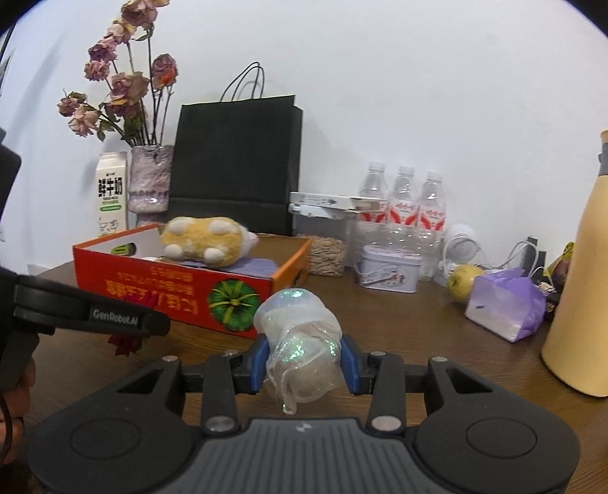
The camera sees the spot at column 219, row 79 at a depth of 21.0in.
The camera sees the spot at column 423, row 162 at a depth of 20.7in.
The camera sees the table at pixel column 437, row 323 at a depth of 14.3in.
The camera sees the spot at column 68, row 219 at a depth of 27.9in.
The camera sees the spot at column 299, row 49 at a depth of 19.2in.
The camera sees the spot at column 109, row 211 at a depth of 19.6in.
